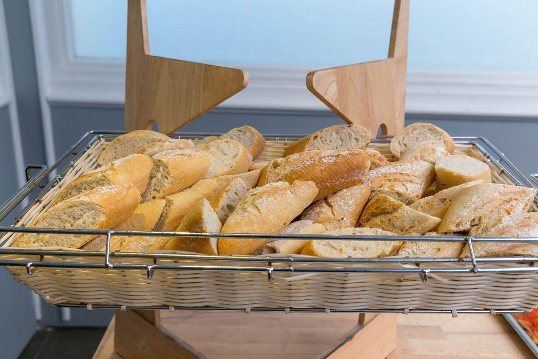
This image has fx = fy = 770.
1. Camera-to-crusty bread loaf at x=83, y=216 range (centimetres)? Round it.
71
